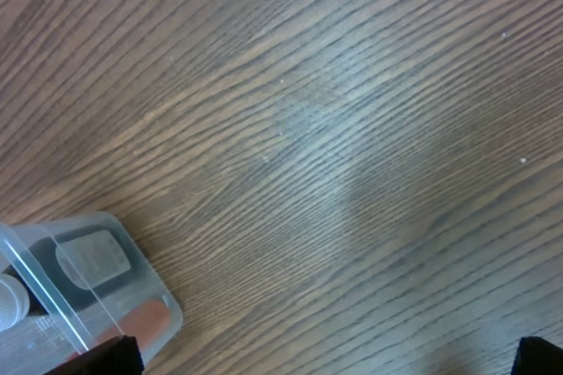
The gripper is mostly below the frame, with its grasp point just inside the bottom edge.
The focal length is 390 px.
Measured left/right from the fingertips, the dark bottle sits 15.4 cm left.
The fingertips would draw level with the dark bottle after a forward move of 14.6 cm.
